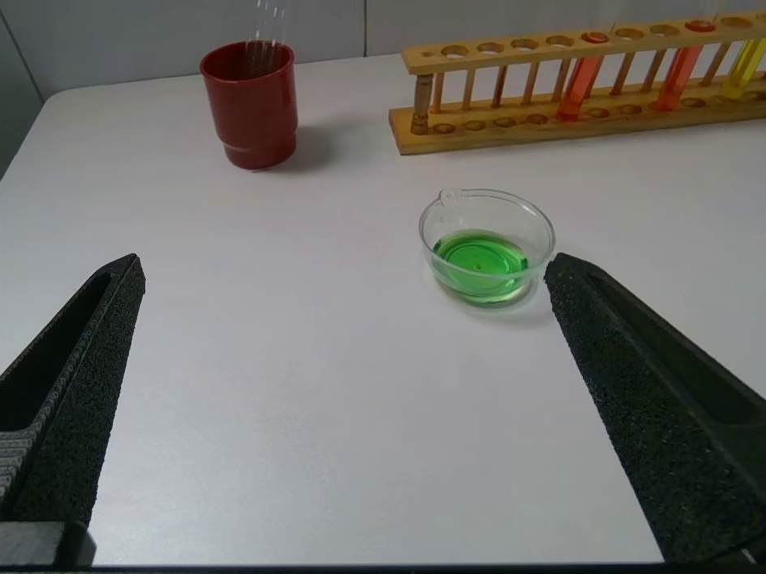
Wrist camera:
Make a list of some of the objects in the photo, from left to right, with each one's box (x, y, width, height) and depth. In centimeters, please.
1. red plastic cup: [200, 42, 98, 127], 44.7 cm
2. glass dish: [419, 189, 136, 116], 38.6 cm
3. test tube: [556, 0, 65, 122], 44.5 cm
4. test tube: [652, 0, 67, 111], 43.7 cm

